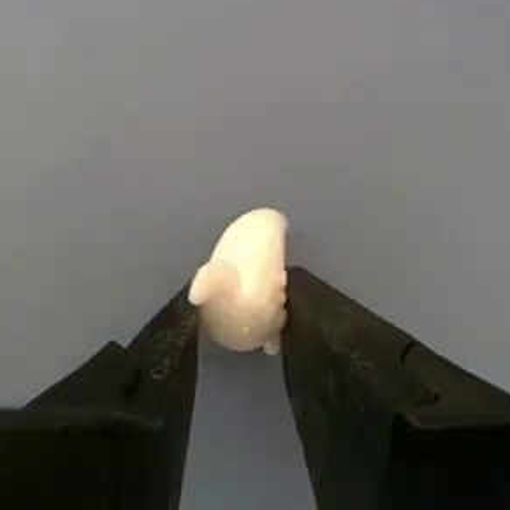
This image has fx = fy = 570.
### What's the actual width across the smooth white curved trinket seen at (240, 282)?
About 1.7 centimeters.

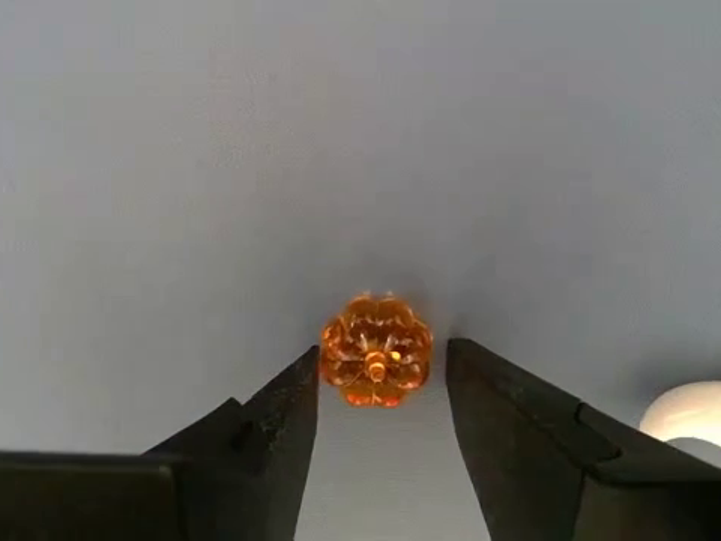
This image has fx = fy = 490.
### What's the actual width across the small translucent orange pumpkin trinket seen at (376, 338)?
About 2.1 centimeters.

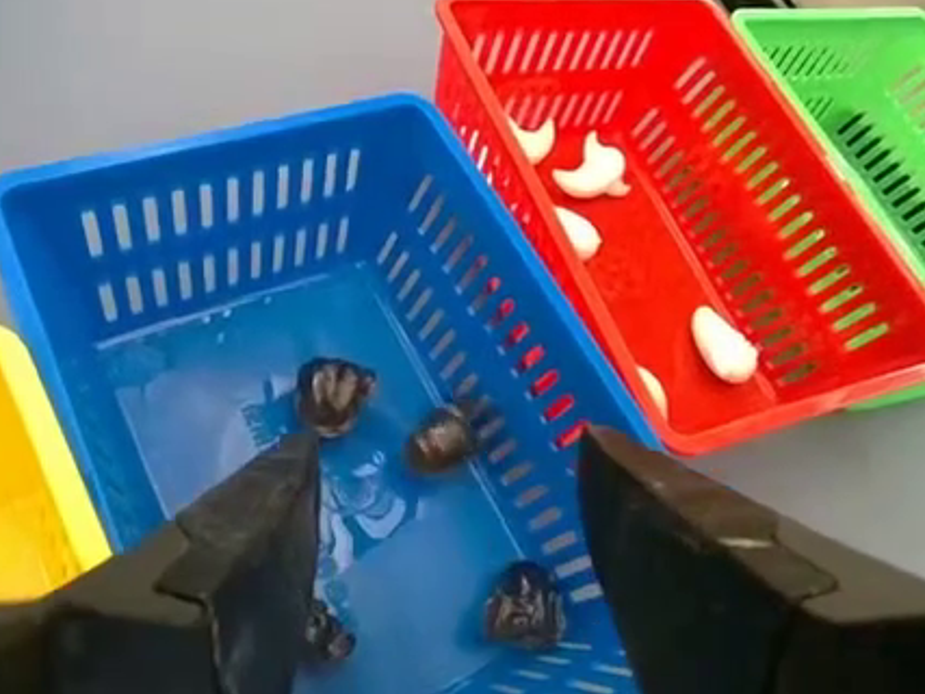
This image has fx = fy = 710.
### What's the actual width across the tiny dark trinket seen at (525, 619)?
About 1.8 centimeters.

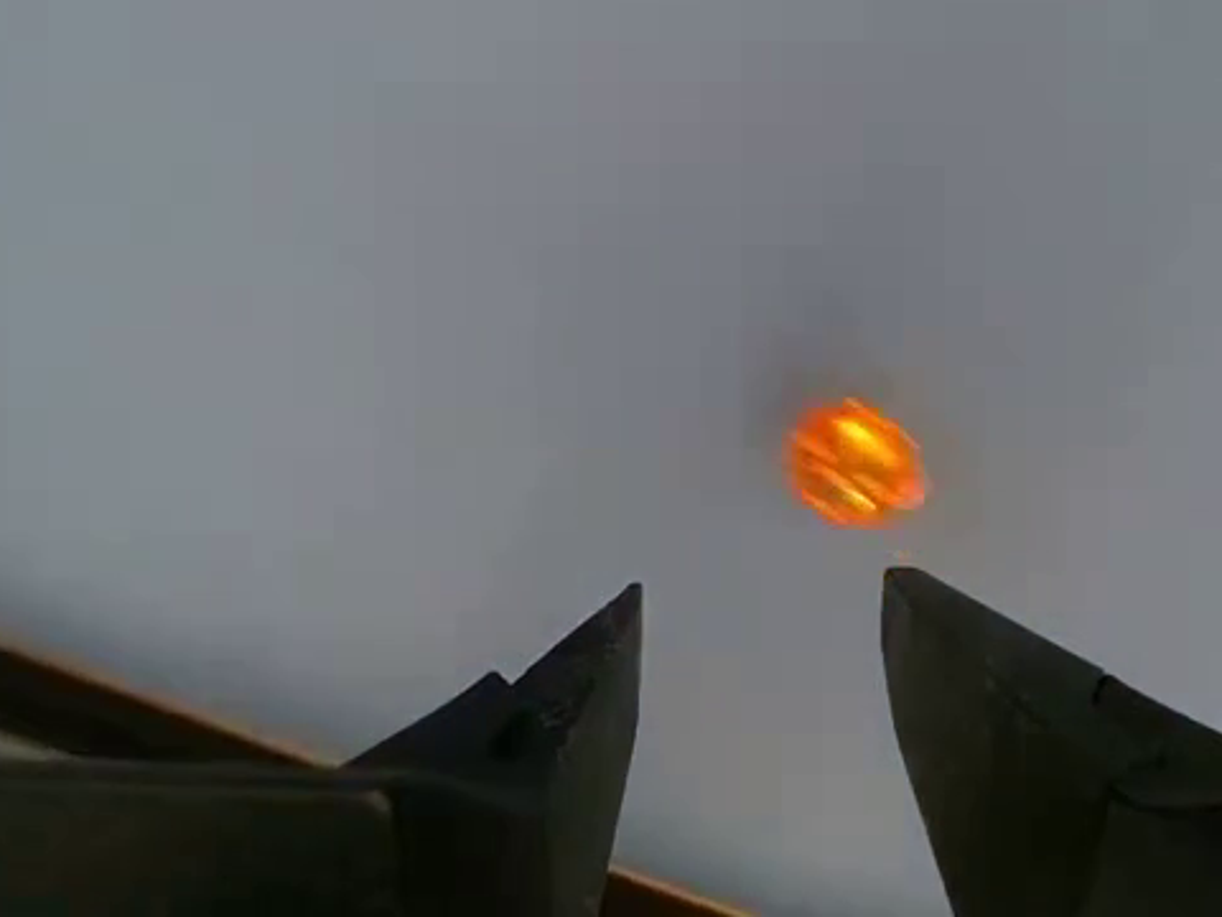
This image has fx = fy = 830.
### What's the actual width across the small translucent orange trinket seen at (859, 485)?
About 2.5 centimeters.

